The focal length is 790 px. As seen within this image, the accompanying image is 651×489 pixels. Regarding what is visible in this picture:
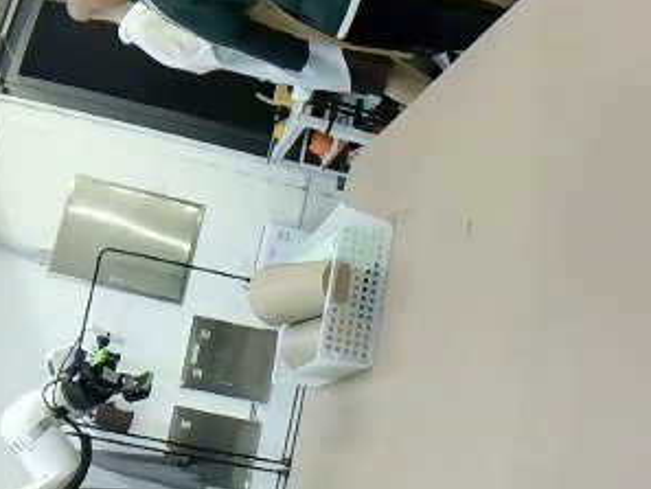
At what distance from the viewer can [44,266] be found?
4269 millimetres

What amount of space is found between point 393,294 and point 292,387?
3.61 m

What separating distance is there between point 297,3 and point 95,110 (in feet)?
8.63

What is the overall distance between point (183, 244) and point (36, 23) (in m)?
1.59

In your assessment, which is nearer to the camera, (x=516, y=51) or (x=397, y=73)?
(x=516, y=51)

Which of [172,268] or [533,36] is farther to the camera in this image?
[172,268]

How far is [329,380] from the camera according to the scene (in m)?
1.11

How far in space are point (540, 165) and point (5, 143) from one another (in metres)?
4.19

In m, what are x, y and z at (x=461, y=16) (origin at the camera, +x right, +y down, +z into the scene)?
(0.397, -0.679, 2.281)

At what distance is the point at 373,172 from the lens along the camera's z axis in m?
1.19

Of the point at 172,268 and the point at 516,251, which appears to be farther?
the point at 172,268

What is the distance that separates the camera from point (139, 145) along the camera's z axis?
14.747 ft

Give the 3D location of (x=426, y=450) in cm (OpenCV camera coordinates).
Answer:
(9.6, 19.6, 73.9)

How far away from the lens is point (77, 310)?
168.75 inches

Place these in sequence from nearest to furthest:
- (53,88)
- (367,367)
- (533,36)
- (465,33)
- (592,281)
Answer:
1. (592,281)
2. (533,36)
3. (367,367)
4. (465,33)
5. (53,88)

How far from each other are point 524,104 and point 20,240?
4.02m

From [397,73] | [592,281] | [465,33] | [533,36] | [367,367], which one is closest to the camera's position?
[592,281]

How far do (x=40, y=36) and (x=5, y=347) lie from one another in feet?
5.90

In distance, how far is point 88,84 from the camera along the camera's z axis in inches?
174.71

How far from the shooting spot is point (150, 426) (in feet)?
14.01

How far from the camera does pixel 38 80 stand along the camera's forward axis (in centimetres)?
436.2

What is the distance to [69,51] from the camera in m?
4.42

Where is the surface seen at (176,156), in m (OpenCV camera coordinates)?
(-0.856, -0.512, 4.537)
